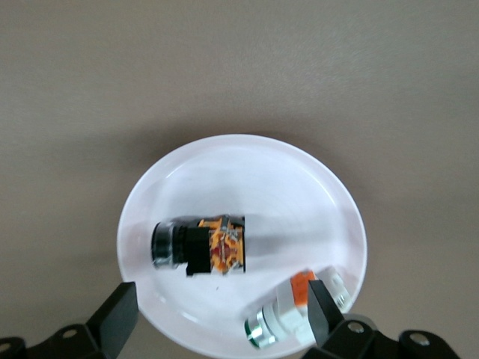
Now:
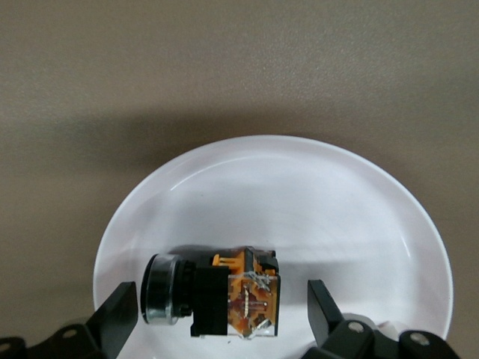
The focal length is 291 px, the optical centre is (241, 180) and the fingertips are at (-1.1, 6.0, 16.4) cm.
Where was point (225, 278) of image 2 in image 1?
[206, 233]
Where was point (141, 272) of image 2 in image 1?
[150, 235]
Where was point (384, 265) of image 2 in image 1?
[323, 222]
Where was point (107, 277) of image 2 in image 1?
[128, 241]
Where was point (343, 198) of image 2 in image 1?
[290, 176]
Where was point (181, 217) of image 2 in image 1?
[177, 195]
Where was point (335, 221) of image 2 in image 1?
[286, 193]
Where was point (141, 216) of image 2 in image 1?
[148, 197]
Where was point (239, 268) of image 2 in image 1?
[217, 226]
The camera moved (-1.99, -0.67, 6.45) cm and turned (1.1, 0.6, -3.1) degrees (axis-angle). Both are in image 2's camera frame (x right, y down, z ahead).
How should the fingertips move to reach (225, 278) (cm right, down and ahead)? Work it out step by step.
Same point in image 1: (206, 233)
Lens distortion: small
With the camera's turn undone = (206, 233) rotated by (-1.1, -0.6, 3.1) degrees = (200, 237)
Parallax in y = 237 - 278 = -41 px
Pixels from centre = 237 - 180 = 57 px
Depth = (focal length × move down - pixels from centre × move ahead) / parallax = (291 × (-0.67) - 57 × 6.45) / (-41) = (-194.97 - 367.65) / (-41) = -562.62 / (-41) = 13.7 cm
Right of the camera = (x - centre x) × depth / focal length = (225 - 241) × 13.7 / 291 = -0.8 cm
Down from the camera = (y - centre y) × depth / focal length = (278 - 180) × 13.7 / 291 = 4.6 cm
Offset = (right, down, depth) - fingertips = (-0.8, 4.6, 13.7) - (-1.1, 6.0, 16.4) = (0.3, -1.4, -2.7) cm
Between the fingers? maybe
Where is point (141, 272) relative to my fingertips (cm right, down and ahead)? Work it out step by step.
Same point in image 1: (150, 235)
Lens distortion: small
With the camera's turn undone = (150, 235) rotated by (-1.1, -0.6, 3.1) degrees = (143, 236)
Parallax in y = 236 - 272 = -36 px
Pixels from centre = 236 - 180 = 56 px
Depth = (focal length × move down - pixels from centre × move ahead) / parallax = (291 × (-0.67) - 56 × 6.45) / (-36) = (-194.97 - 361.2) / (-36) = -556.17 / (-36) = 15.4 cm
Right of the camera = (x - centre x) × depth / focal length = (141 - 241) × 15.4 / 291 = -5.3 cm
Down from the camera = (y - centre y) × depth / focal length = (272 - 180) × 15.4 / 291 = 4.9 cm
Offset = (right, down, depth) - fingertips = (-5.3, 4.9, 15.4) - (-1.1, 6.0, 16.4) = (-4.2, -1.1, -1.0) cm
Between the fingers? maybe
